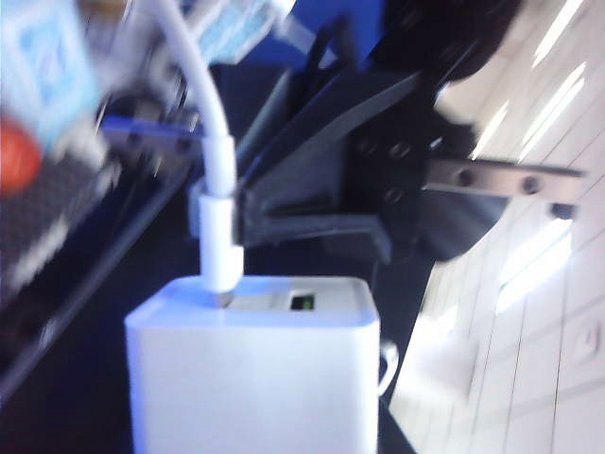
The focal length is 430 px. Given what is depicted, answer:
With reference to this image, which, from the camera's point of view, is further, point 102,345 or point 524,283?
point 524,283

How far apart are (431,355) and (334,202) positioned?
262.7cm

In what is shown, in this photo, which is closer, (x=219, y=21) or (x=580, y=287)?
(x=219, y=21)

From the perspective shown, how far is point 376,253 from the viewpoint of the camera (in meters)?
0.15

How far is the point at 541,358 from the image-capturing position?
6.427 feet

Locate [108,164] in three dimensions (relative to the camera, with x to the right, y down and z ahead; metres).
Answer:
(-0.287, -0.089, 0.620)

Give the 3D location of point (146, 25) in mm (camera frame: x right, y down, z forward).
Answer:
(-222, -275, 592)

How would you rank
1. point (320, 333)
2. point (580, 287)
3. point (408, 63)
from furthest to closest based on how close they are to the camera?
point (580, 287) > point (408, 63) > point (320, 333)

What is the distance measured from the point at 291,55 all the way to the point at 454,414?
2266mm

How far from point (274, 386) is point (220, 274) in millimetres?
26

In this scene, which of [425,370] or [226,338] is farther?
[425,370]

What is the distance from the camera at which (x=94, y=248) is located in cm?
63.9

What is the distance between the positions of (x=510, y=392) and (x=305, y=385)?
2.31m

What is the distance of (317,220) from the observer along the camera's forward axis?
0.12 m

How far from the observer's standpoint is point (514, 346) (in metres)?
2.17

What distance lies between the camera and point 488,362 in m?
2.30

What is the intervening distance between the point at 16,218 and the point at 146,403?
0.53 m

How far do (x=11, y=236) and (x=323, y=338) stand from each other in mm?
560

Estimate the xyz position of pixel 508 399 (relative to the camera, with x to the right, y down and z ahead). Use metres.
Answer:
(0.940, 0.817, 2.031)

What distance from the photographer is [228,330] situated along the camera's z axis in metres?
0.07

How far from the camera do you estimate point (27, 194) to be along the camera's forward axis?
1.672ft

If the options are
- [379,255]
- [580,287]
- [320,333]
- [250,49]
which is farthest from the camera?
[580,287]

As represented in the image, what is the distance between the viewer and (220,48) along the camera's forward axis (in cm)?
63.6
